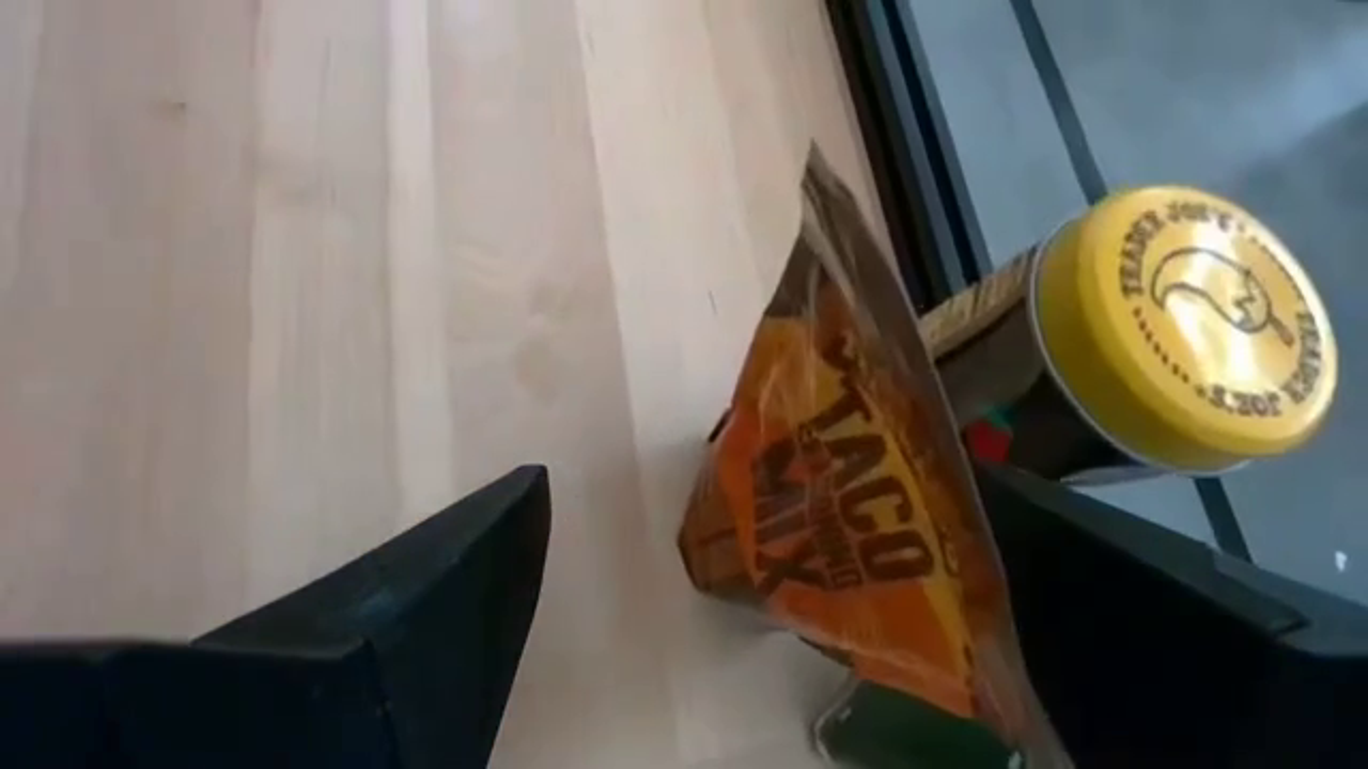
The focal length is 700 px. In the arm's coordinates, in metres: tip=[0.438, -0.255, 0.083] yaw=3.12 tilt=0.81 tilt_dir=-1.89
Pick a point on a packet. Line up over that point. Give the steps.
Packet: at (834, 535)
Going straight down, the gripper lands at: (629, 569)
Offset right in the picture ≈ 0.019 m
Offset up in the picture ≈ -0.004 m
Picture right, in the arm's axes = (cos(yaw), sin(yaw)) = (cos(3.12), sin(3.12)) = (-1.000, 0.022)
Picture up, in the arm's axes = (-sin(yaw), cos(yaw)) = (-0.022, -1.000)
Move = offset right * picture right + offset up * picture up = 0.019 * (-1.000, 0.022) + (-0.004) * (-0.022, -1.000) = (-0.019, 0.004) m
New position = tip + move = (0.438, -0.255) + (-0.019, 0.004) = (0.419, -0.251) m
Length of the move = sqrt((-0.019)^2 + 0.004^2) = 0.019 m
Already lined up (within 0.02 m)? 0.019 < 0.02, so yes
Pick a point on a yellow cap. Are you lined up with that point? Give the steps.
Yellow cap: at (1180, 312)
Going straight down, the gripper lands at: (629, 569)
Offset right in the picture ≈ 0.061 m
Offset up in the picture ≈ 0.026 m
Picture right, in the arm's axes = (cos(yaw), sin(yaw)) = (cos(3.12), sin(3.12)) = (-1.000, 0.022)
Picture up, in the arm's axes = (-sin(yaw), cos(yaw)) = (-0.022, -1.000)
Move = offset right * picture right + offset up * picture up = 0.061 * (-1.000, 0.022) + 0.026 * (-0.022, -1.000) = (-0.062, -0.025) m
New position = tip + move = (0.438, -0.255) + (-0.062, -0.025) = (0.376, -0.280) m
Length of the move = sqrt((-0.062)^2 + (-0.025)^2) = 0.067 m
Lined up (within 0.02 m)? 0.067 >= 0.02, so no
